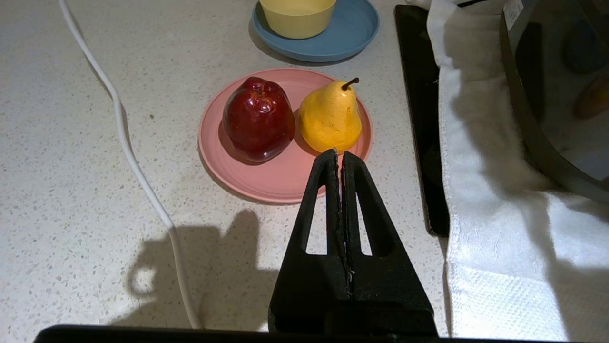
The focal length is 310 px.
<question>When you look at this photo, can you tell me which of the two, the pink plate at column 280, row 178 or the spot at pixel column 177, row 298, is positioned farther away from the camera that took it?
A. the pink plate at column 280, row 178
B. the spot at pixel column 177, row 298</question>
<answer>A. the pink plate at column 280, row 178</answer>
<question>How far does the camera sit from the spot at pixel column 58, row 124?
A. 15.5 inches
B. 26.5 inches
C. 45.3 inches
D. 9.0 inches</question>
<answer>A. 15.5 inches</answer>
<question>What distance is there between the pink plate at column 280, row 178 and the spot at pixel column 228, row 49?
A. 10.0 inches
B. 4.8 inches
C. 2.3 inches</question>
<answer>A. 10.0 inches</answer>
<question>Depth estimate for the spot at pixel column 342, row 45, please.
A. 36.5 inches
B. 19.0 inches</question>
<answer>B. 19.0 inches</answer>
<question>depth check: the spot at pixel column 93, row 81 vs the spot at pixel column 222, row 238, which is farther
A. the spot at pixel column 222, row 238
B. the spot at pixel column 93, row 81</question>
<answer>B. the spot at pixel column 93, row 81</answer>
